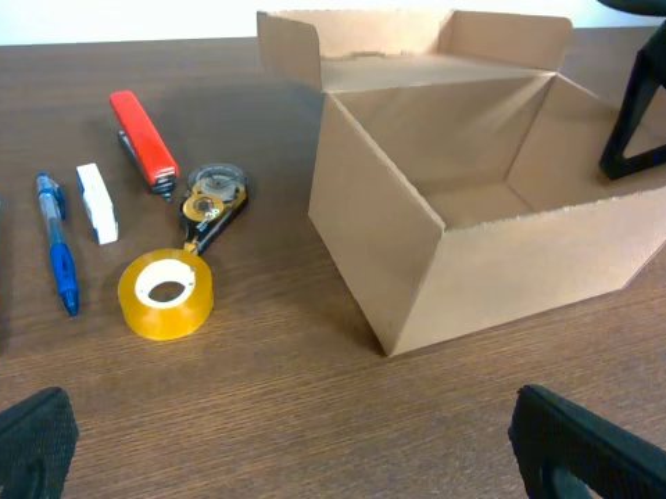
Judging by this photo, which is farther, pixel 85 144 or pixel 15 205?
pixel 85 144

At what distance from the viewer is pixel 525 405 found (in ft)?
0.313

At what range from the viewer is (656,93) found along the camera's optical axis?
0.942 ft

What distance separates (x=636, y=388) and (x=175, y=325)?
10.83 inches

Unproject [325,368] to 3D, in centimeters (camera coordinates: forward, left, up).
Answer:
(25.8, 0.5, -6.8)

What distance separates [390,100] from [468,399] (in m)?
0.192

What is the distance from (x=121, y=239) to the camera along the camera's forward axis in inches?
11.86

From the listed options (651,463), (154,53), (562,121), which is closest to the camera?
(651,463)

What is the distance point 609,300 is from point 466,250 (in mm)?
183

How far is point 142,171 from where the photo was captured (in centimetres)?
32.5

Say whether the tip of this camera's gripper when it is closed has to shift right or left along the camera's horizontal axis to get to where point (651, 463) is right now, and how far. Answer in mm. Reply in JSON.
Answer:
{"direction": "right", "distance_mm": 53}

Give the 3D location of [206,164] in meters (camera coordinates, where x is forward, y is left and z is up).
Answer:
(0.374, 0.108, 0.072)

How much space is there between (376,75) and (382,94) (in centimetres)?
4.2

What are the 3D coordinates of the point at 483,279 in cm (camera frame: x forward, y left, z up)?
(24.0, -7.8, -1.5)

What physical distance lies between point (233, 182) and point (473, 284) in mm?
192

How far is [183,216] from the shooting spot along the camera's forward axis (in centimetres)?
31.0

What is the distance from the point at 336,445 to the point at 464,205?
234 millimetres

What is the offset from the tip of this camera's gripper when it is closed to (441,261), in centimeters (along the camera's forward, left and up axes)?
(11.6, -5.8, 2.9)

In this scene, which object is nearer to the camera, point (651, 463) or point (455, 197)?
point (651, 463)

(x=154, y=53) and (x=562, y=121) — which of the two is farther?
(x=154, y=53)

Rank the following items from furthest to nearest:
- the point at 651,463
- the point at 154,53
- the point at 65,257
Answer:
the point at 154,53, the point at 65,257, the point at 651,463

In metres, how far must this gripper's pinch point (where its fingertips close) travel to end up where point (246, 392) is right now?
0.155

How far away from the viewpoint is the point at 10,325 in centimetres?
24.3

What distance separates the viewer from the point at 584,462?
0.076 meters

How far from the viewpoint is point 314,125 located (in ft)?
1.454

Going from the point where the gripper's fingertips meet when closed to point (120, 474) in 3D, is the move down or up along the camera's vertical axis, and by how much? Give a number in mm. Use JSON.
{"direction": "down", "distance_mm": 71}

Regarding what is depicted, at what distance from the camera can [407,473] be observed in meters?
0.224
